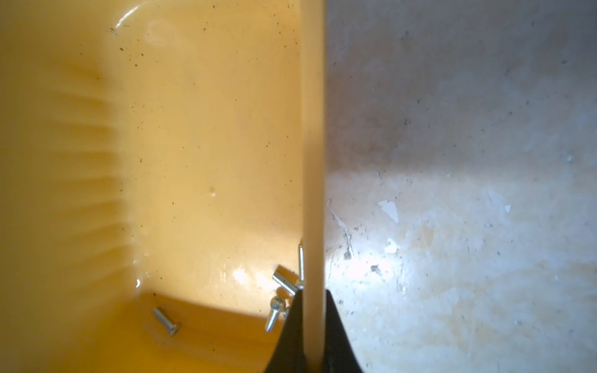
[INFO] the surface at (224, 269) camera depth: 0.175 m.
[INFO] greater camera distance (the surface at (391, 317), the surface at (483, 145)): The surface at (391, 317).
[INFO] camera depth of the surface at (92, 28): 0.149 m.
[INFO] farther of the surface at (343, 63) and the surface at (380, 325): The surface at (380, 325).
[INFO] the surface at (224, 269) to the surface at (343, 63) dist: 0.179 m.
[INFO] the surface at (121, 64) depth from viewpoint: 0.161 m.
